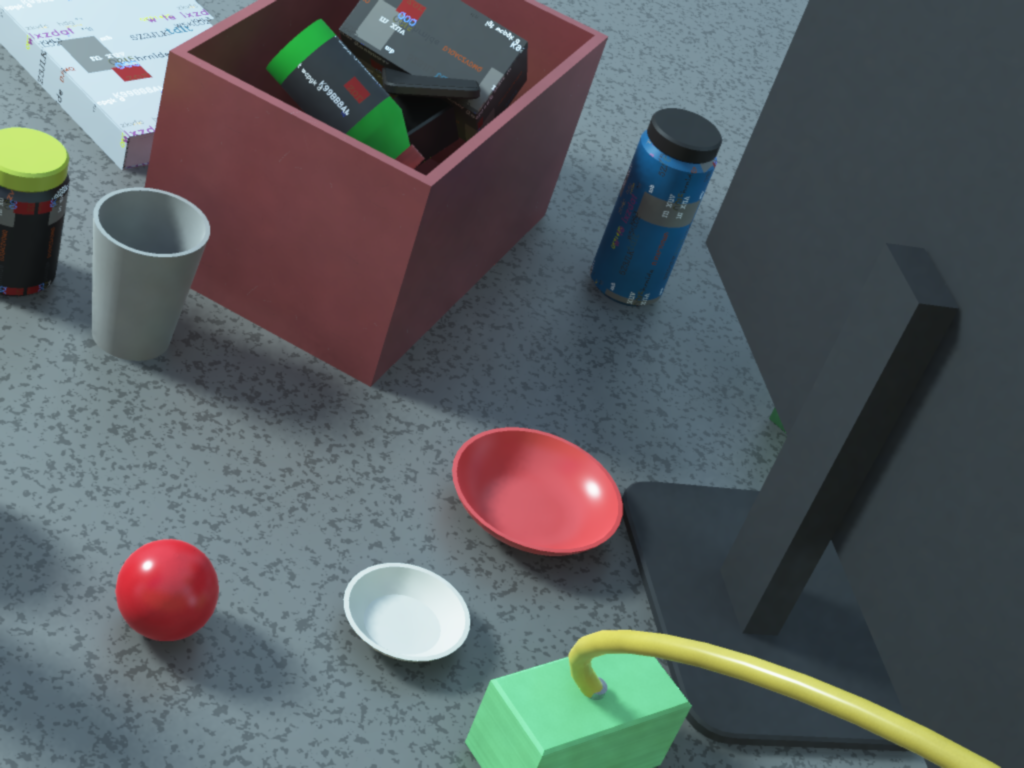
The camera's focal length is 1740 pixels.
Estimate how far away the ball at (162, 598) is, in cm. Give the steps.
Physical size ≈ 5.5 cm
Edge pixels: (144, 635), (190, 544)
Size in pixels = √((190 - 144)² + (635 - 544)²) = 102 px
Depth = focal length · physical size / size in pixels = 1740 · 5.5 / 102 = 93.8 cm
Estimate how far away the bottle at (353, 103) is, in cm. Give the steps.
Physical size ≈ 4.4 cm
Edge pixels: (329, 125), (377, 82)
Size in pixels = √((377 - 329)² + (125 - 82)²) = 64 px
Depth = focal length · physical size / size in pixels = 1740 · 4.4 / 64 = 119.6 cm
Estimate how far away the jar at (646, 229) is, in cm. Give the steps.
Physical size ≈ 15.9 cm
Edge pixels: (617, 302), (693, 112)
Size in pixels = √((693 - 617)² + (302 - 112)²) = 205 px
Depth = focal length · physical size / size in pixels = 1740 · 15.9 / 205 = 135.0 cm
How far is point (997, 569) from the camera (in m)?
0.896
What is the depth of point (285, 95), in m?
1.333
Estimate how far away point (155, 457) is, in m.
1.095
